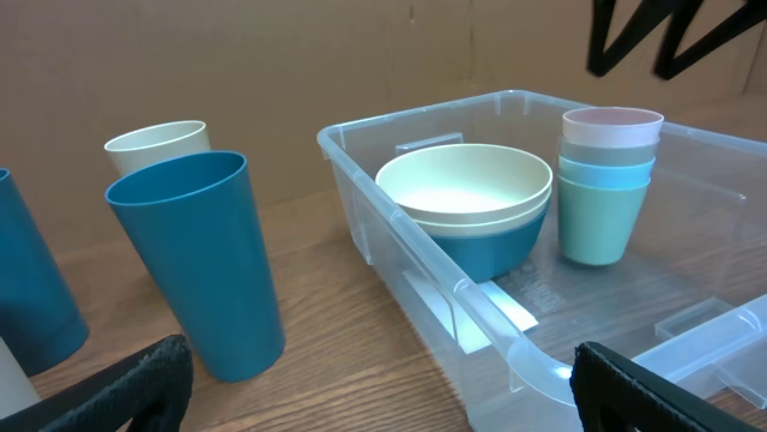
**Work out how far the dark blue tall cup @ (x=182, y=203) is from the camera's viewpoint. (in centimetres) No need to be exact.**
23 centimetres.

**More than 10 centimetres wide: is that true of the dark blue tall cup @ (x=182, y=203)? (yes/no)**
no

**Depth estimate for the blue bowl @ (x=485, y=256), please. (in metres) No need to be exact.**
The depth is 0.34 metres.

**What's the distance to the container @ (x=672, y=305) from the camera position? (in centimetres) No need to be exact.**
I'd estimate 33 centimetres.

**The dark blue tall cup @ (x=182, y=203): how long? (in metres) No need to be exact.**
Roughly 0.18 metres at its longest.

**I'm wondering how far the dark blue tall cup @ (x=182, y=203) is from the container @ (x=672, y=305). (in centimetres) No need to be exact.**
~39 centimetres

